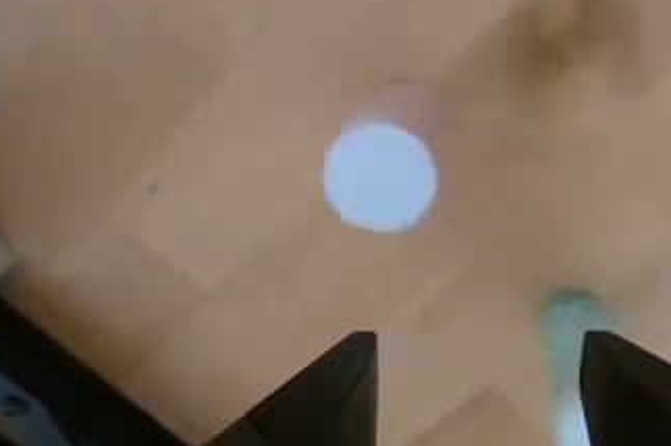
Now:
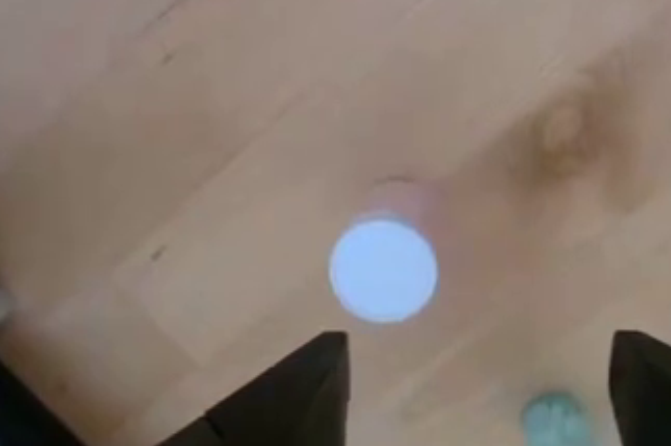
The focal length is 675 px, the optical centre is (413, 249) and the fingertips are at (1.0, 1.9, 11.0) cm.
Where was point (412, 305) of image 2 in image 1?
[414, 213]
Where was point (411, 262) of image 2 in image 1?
[410, 168]
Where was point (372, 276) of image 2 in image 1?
[371, 186]
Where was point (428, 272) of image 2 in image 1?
[428, 176]
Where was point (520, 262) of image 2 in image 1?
[525, 158]
